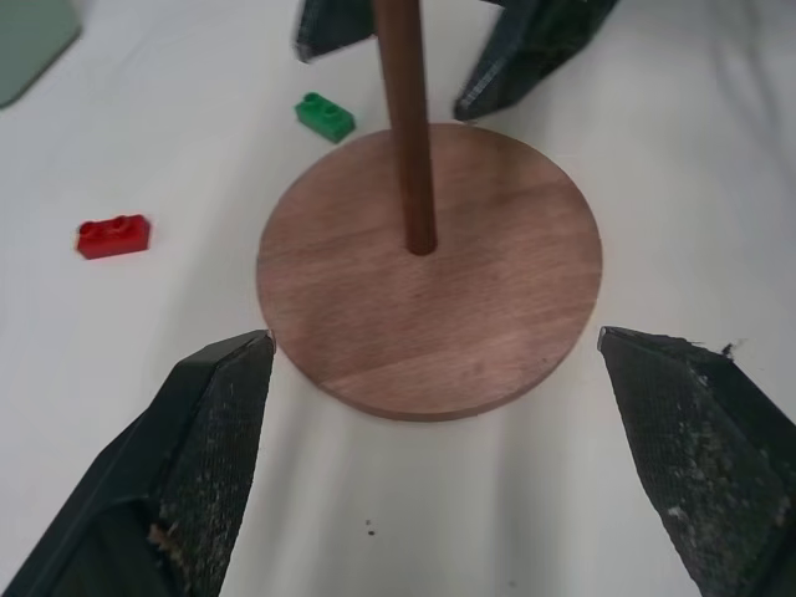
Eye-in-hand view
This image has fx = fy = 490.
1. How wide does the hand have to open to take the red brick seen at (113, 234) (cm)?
1.7 centimeters
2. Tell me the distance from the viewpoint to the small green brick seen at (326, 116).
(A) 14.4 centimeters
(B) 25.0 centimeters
B
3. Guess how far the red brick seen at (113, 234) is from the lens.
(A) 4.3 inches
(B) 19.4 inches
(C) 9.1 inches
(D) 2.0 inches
C
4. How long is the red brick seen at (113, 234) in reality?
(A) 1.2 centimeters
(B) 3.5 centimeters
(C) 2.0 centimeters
B
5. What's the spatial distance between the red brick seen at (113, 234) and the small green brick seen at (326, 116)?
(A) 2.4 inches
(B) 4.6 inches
B
